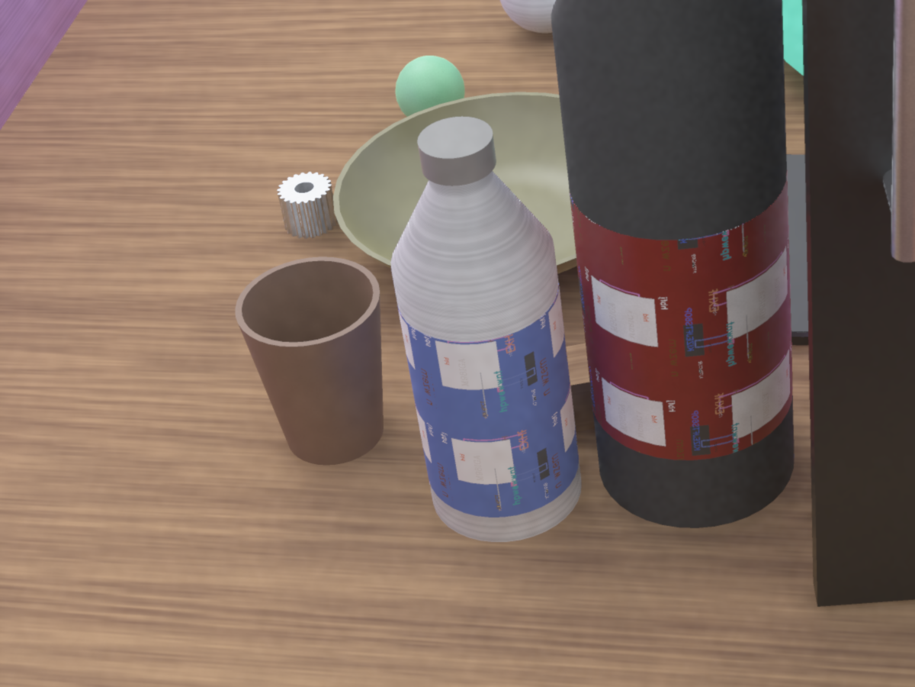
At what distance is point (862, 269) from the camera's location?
71.8cm

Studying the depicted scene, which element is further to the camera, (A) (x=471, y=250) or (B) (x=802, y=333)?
(B) (x=802, y=333)

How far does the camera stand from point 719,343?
81.1cm

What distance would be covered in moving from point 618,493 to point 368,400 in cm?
12.3

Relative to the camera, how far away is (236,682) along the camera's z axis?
83.6 cm

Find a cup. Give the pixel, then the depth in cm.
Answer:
(323, 372), 89.2 cm

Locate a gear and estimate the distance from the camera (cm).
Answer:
(307, 205), 107.0 cm

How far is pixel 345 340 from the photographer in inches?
34.84

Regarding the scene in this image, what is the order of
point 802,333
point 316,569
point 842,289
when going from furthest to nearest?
point 802,333
point 316,569
point 842,289

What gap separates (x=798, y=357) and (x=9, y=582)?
381 mm

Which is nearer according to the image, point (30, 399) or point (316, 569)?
point (316, 569)

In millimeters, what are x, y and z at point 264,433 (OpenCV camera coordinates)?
(-93, 43, 960)

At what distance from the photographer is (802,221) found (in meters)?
1.026

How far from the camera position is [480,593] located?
85.9cm

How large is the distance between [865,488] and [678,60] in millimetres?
186

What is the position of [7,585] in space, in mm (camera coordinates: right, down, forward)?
(-202, 109, 899)

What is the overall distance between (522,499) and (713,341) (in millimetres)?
117

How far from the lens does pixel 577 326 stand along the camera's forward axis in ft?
3.263

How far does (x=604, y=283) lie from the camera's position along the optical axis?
810 mm
